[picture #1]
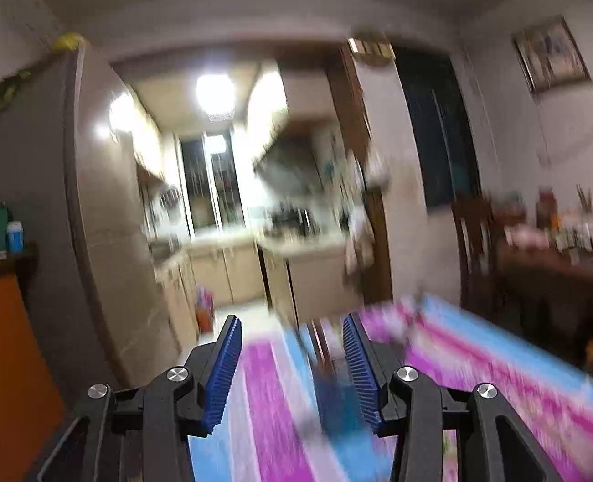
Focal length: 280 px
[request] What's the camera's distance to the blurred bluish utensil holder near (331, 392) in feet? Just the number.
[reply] 1.1
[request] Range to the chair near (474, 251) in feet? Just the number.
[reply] 6.1
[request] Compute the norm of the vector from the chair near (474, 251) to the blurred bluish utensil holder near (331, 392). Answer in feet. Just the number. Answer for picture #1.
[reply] 6.6
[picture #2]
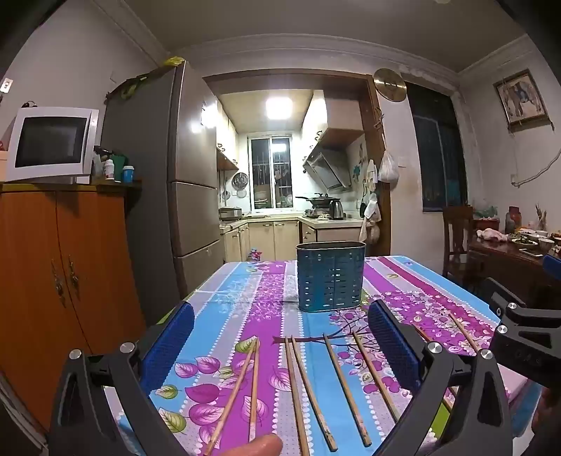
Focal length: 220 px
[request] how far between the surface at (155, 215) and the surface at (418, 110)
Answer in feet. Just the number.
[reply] 7.8
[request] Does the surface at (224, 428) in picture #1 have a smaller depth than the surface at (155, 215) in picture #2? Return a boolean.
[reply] true
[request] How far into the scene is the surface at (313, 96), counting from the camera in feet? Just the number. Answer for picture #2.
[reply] 7.2
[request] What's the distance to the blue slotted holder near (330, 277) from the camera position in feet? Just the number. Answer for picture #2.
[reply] 1.4
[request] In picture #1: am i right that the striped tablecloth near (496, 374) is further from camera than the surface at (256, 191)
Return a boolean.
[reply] false
